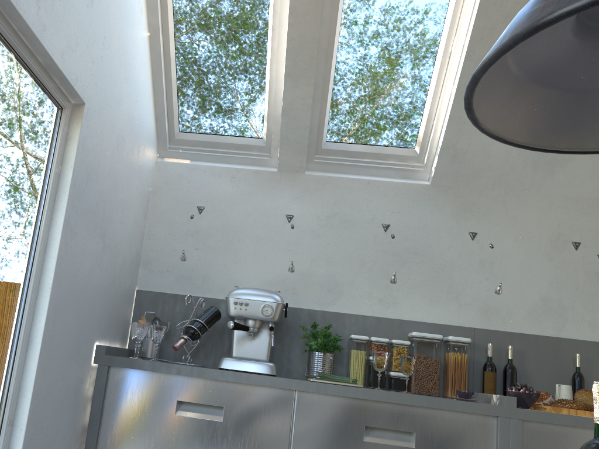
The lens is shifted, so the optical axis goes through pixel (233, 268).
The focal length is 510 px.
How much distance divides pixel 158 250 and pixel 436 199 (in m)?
1.80

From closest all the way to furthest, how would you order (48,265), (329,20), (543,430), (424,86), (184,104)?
1. (48,265)
2. (543,430)
3. (329,20)
4. (424,86)
5. (184,104)

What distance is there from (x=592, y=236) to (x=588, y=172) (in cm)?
39

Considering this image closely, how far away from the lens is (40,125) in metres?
2.03

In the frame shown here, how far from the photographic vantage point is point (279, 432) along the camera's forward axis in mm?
2515

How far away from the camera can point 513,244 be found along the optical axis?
3140 millimetres

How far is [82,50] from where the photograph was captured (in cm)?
217

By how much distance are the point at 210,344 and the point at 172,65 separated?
5.77ft

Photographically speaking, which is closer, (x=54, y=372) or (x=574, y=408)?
(x=54, y=372)

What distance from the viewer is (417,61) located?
118 inches

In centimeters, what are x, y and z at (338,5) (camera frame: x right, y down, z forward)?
(59, -147, 287)

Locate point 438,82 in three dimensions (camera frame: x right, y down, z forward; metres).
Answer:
(1.21, -1.10, 3.03)

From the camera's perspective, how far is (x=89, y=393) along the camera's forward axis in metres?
2.64

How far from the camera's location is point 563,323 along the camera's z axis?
303 cm

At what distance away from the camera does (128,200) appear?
2.96 meters

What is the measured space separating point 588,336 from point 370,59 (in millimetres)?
2061

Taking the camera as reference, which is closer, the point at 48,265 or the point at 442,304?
the point at 48,265

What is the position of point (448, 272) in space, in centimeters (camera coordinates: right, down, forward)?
(130, 2, 314)

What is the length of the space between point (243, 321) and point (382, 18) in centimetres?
190

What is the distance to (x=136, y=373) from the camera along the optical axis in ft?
8.63

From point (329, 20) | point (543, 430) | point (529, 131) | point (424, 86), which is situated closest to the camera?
point (529, 131)

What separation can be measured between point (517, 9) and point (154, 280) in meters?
2.52

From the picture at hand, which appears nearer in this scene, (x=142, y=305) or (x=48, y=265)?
(x=48, y=265)
